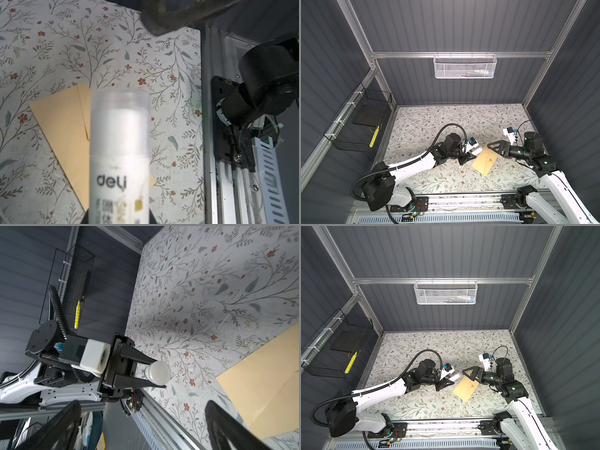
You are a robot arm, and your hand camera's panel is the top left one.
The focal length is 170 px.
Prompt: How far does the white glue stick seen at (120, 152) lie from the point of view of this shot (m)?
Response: It's about 0.060 meters away.

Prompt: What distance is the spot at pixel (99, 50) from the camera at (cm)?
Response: Somewhere near 38.7 centimeters.

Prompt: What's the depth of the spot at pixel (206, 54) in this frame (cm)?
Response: The depth is 50.2 centimeters.

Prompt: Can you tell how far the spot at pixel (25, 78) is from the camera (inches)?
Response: It's 11.4 inches away.

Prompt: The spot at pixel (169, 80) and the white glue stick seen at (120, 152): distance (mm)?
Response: About 355 millimeters apart.

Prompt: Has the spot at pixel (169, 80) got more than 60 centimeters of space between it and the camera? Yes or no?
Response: no

